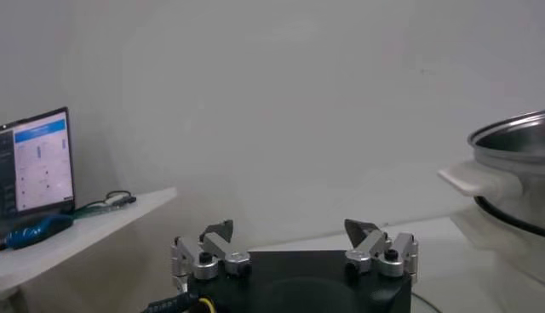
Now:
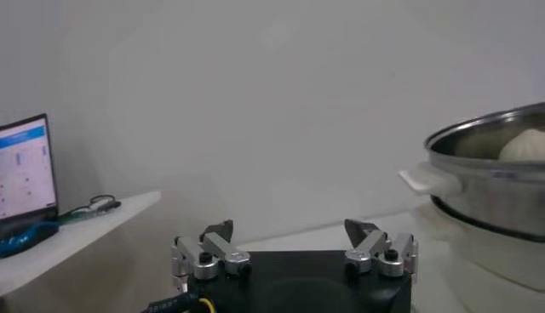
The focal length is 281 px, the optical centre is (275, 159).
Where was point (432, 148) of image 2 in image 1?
[478, 143]
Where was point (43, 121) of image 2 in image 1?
[63, 114]
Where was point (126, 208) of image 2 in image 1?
[141, 204]
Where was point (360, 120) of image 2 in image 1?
[387, 118]
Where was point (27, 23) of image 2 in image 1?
[52, 18]
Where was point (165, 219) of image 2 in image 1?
[180, 217]
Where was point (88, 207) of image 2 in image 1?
[104, 202]
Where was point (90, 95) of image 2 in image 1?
[110, 89]
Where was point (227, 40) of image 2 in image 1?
[249, 33]
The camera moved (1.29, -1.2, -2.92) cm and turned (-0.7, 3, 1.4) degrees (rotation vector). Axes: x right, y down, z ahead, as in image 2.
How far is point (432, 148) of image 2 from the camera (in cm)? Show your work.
Same point in image 1: (478, 143)
Lens distortion: small
Without the rotation = (478, 143) rotated by (0.7, -3, -1.4) degrees = (456, 136)
Disparity in x = 456 - 432 = 24 px
Pixels from centre = 456 - 275 = 181 px
Depth = (focal length * move right - pixels from centre * move ahead) / disparity = (281 * 1.29 - 181 * (-2.92)) / 24 = (362.49 - (-528.52)) / 24 = 891.01 / 24 = 37.1 cm
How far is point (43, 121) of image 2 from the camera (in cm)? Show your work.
Same point in image 1: (63, 114)
Lens distortion: small
Without the rotation = (63, 114) rotated by (0.7, -3, -1.4) degrees = (37, 114)
Disparity in y = 114 - 121 = -7 px, too small to triangulate
Depth by eye: about 68.8 cm
